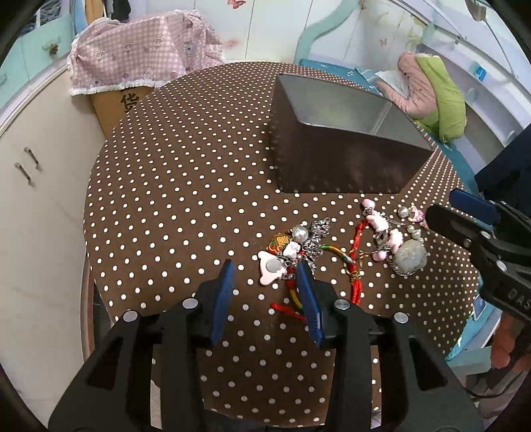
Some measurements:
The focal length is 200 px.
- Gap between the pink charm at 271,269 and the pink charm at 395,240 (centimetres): 9.1 centimeters
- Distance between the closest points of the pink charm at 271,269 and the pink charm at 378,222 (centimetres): 8.4 centimeters
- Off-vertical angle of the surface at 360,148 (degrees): 0°
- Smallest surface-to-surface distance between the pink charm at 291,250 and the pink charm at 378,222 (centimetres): 6.9 centimeters
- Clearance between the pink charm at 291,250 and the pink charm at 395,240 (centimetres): 8.1 centimeters
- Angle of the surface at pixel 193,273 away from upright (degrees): 90°
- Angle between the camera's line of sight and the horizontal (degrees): 58°
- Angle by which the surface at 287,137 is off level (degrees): 87°
